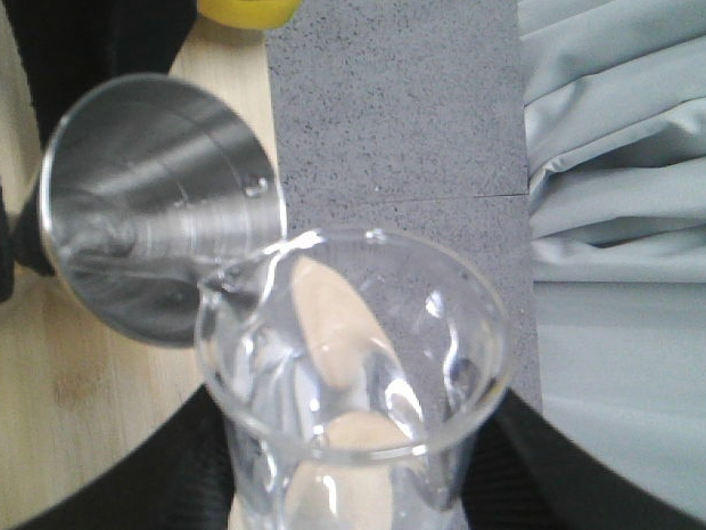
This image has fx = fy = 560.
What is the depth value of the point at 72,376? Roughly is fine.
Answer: Somewhere near 0.21 m.
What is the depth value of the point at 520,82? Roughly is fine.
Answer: Somewhere near 0.53 m.
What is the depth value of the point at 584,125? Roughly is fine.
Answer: Somewhere near 0.49 m.
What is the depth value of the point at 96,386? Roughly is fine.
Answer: Somewhere near 0.21 m.
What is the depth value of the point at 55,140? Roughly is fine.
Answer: Somewhere near 0.09 m.
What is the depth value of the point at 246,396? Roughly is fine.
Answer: Somewhere near 0.11 m.
